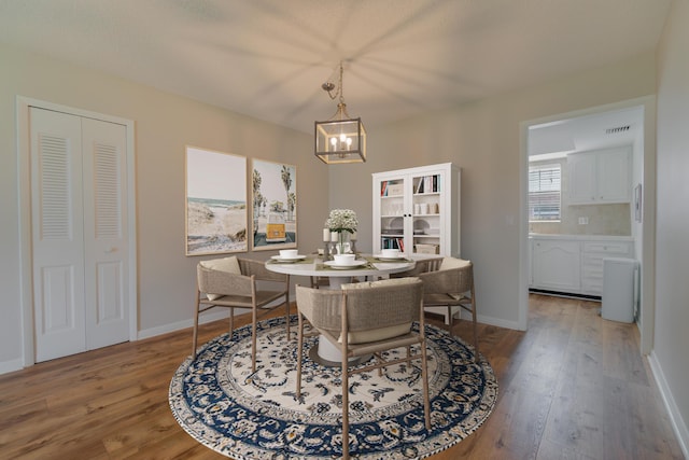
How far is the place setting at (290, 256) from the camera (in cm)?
257.0
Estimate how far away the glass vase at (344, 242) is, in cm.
258.2
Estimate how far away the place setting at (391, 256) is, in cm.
257.8
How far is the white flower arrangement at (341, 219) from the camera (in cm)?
252.5
